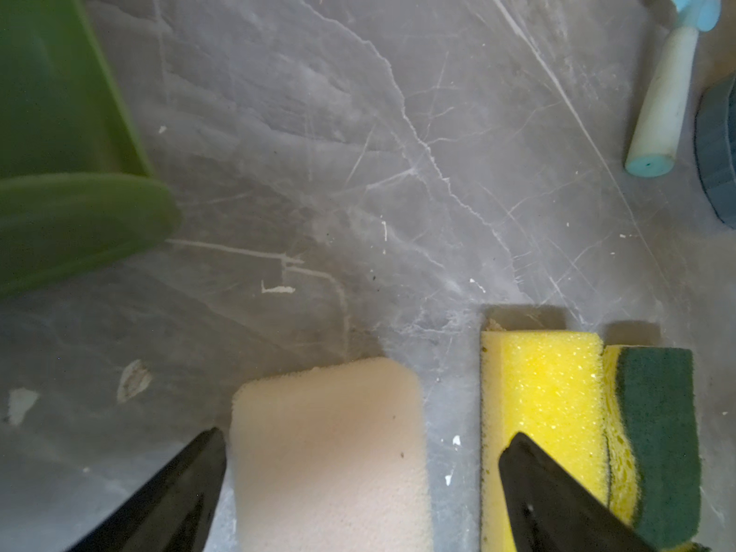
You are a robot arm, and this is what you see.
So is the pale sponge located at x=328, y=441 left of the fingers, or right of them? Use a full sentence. The lateral correction needed for the pale sponge located at x=328, y=441 is to the left.
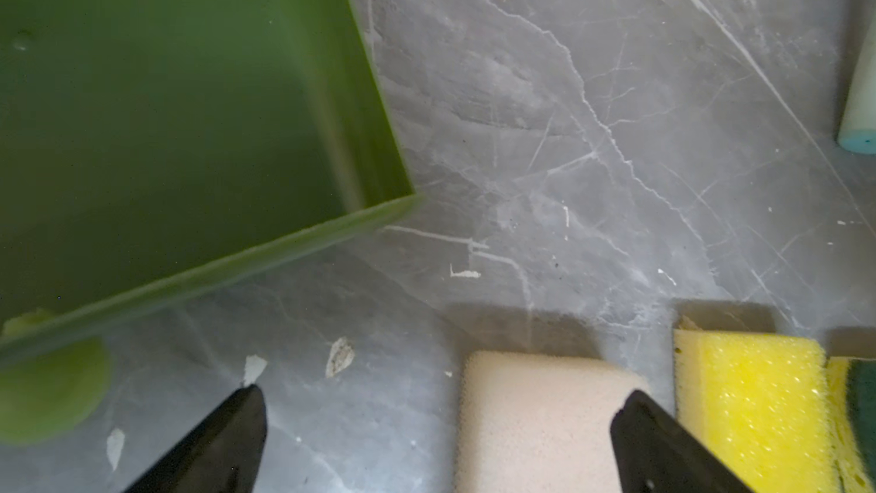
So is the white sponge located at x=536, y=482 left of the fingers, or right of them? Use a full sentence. The lateral correction needed for the white sponge located at x=536, y=482 is to the right.
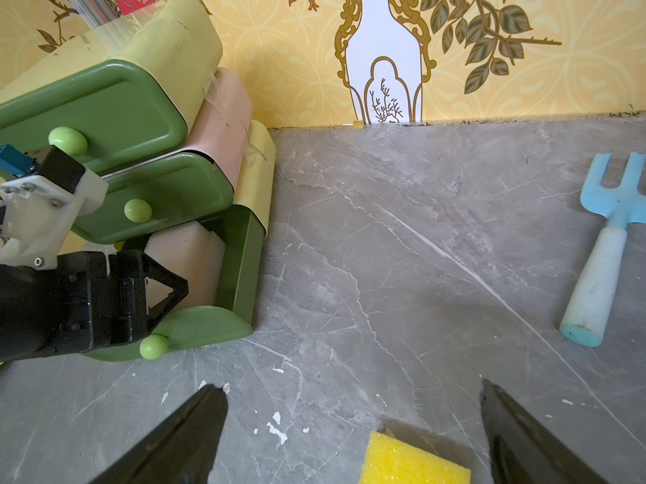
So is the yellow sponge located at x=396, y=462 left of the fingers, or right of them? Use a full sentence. The lateral correction needed for the yellow sponge located at x=396, y=462 is to the right.
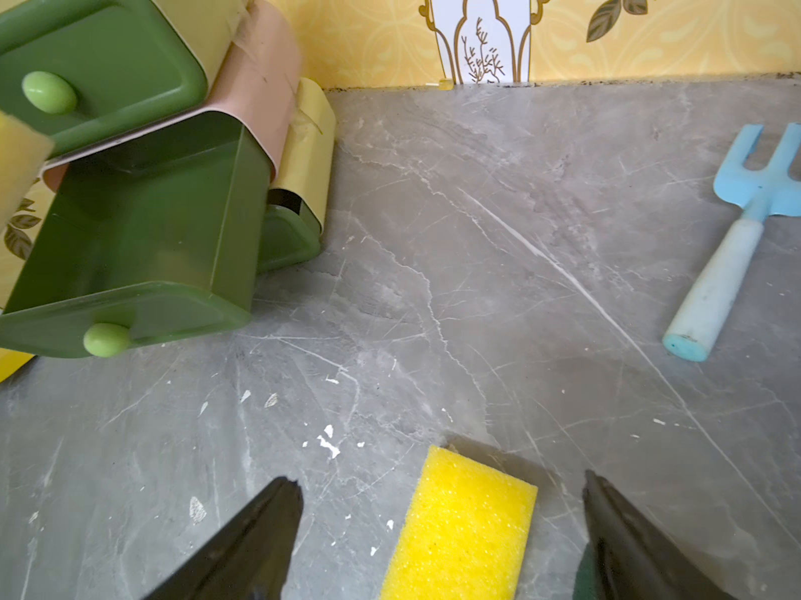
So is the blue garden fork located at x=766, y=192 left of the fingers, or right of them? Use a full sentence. The lateral correction needed for the blue garden fork located at x=766, y=192 is to the right.
